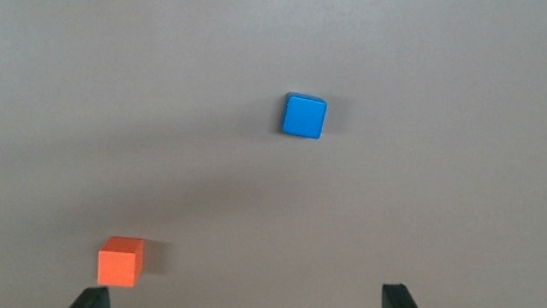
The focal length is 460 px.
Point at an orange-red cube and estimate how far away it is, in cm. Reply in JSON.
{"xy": [122, 254], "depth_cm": 62.3}
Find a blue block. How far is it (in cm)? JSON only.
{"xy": [304, 111], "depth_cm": 59.7}
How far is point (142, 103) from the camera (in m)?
0.638
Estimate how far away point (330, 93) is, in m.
0.641
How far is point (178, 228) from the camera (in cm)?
66.9
